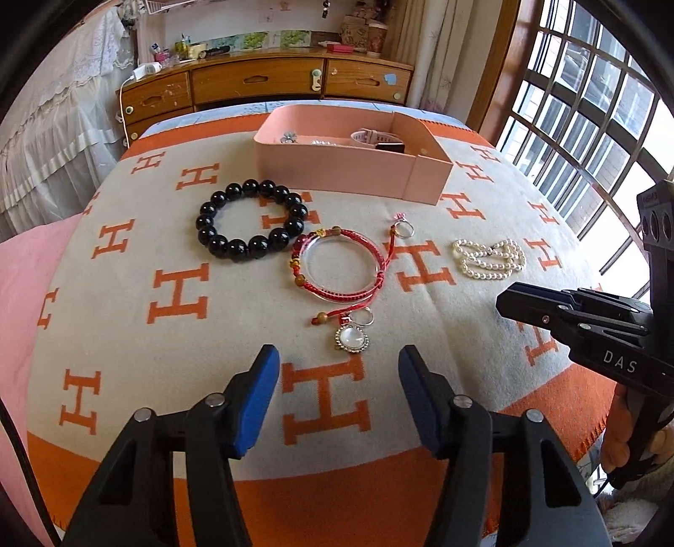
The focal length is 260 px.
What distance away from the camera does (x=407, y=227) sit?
20.8 cm

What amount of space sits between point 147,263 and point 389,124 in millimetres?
307

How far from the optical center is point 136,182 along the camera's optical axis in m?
0.224

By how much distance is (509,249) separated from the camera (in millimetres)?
208

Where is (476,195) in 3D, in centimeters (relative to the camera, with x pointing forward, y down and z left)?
(26.0, -10.7, -16.6)

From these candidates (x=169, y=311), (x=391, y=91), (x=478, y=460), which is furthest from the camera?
(x=391, y=91)

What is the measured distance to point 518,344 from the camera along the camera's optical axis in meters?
0.155

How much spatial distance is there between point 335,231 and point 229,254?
0.257 ft

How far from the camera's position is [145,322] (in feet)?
0.452

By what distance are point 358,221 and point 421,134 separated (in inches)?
6.07

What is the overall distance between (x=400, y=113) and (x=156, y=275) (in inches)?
12.43

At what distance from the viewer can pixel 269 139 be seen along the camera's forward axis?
0.238 metres

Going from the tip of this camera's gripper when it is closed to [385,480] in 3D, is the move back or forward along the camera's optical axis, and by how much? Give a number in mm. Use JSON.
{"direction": "back", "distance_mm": 27}

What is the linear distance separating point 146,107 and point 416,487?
1228 mm

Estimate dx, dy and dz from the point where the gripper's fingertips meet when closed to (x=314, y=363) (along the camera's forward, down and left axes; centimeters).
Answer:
(0.8, 0.8, 1.1)

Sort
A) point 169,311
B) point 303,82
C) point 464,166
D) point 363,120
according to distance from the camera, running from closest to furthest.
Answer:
point 169,311 < point 363,120 < point 464,166 < point 303,82

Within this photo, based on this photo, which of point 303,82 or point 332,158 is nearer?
point 332,158

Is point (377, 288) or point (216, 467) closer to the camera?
point (216, 467)

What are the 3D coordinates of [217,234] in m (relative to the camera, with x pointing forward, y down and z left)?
(0.170, -0.036, 0.085)

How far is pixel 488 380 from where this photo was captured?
5.46 inches

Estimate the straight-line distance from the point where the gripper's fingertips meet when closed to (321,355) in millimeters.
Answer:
14

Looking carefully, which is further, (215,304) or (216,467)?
(215,304)

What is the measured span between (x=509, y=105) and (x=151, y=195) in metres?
1.023

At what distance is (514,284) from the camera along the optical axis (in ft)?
0.518

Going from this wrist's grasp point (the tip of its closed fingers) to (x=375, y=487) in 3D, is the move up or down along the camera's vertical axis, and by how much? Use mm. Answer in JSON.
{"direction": "down", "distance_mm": 68}

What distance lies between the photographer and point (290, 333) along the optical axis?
0.484 ft

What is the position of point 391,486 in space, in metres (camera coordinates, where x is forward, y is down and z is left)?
(0.102, 0.104, -0.029)
